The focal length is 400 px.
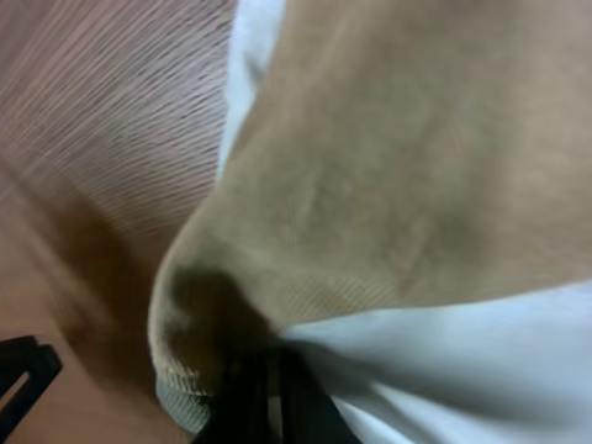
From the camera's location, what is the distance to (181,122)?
0.14 m

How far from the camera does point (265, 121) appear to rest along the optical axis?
0.11 metres

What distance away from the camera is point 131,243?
0.18 m

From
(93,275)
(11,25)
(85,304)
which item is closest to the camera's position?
(11,25)

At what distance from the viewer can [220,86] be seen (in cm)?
12.2

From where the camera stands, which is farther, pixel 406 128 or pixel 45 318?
pixel 45 318

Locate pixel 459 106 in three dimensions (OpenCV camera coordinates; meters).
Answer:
(0.034, -0.024, 0.085)

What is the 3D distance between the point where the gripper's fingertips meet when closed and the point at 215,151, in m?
0.07

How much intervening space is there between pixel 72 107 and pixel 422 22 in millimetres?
152

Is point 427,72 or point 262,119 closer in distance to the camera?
point 427,72

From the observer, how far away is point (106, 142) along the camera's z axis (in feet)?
0.54

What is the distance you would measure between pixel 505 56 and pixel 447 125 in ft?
0.06

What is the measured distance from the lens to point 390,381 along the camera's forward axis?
0.12 meters

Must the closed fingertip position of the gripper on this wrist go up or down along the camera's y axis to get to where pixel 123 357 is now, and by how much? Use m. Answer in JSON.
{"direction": "down", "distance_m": 0.046}

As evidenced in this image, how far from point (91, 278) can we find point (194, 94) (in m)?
0.14

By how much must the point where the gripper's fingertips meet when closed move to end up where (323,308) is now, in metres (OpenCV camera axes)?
(0.012, -0.009, 0.026)

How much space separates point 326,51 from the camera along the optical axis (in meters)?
0.09

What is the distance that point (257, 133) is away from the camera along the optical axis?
0.12 meters

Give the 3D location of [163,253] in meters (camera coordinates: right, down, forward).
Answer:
(-0.058, 0.014, 0.171)

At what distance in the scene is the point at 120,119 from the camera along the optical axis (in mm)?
154

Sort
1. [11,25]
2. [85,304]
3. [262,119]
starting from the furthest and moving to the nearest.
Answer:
[85,304] → [11,25] → [262,119]

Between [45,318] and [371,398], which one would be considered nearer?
[371,398]

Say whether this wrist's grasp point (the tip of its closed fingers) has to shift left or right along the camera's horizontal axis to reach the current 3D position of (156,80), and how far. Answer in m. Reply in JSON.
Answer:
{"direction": "left", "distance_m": 0.045}

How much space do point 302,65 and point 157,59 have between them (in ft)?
0.20

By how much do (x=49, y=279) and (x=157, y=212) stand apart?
14.3 cm

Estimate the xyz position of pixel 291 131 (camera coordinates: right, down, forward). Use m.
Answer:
(-0.001, -0.024, 0.108)

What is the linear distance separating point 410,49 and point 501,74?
0.02 meters
